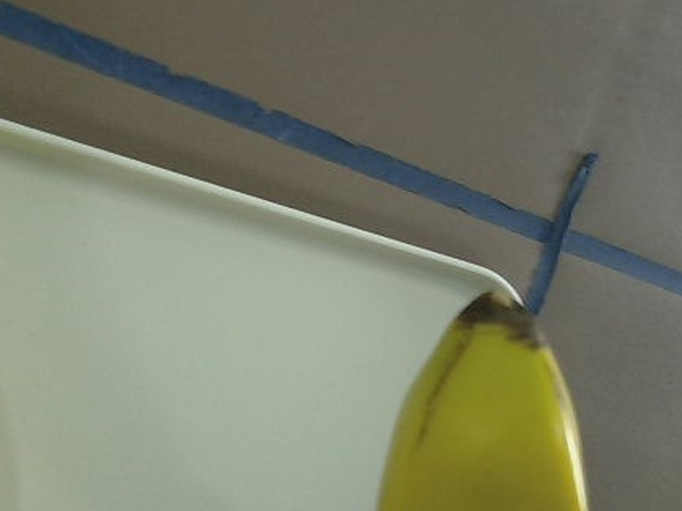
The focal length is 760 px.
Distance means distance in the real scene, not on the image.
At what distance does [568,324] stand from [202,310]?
0.16m

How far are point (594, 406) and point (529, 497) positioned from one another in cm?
21.2

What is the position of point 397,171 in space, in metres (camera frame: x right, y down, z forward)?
(0.022, -0.032, 0.288)

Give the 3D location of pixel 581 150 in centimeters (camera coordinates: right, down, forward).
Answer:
(10.2, -4.5, 31.5)

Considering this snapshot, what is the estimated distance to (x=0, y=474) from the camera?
0.26 meters

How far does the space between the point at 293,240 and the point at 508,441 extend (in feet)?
0.48

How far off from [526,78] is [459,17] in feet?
0.12

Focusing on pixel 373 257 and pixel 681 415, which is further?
pixel 681 415

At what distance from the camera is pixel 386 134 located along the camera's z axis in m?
0.28

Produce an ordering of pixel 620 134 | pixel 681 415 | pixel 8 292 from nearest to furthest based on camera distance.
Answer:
pixel 8 292
pixel 620 134
pixel 681 415

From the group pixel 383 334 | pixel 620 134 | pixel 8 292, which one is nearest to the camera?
pixel 8 292

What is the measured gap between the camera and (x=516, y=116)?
301 millimetres

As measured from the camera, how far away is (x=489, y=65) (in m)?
0.29

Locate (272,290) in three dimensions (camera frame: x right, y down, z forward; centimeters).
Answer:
(-2.5, 1.3, 27.8)

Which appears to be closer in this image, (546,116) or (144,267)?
(144,267)

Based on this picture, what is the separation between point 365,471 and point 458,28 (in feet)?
0.58

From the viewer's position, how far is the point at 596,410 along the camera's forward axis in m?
0.34

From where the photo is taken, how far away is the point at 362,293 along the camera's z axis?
290mm

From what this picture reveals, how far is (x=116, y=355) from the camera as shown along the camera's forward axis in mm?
263

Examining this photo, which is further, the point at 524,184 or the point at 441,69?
the point at 524,184

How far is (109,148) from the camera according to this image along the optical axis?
0.829 feet

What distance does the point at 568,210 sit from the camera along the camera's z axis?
1.042 feet

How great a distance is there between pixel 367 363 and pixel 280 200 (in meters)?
0.07
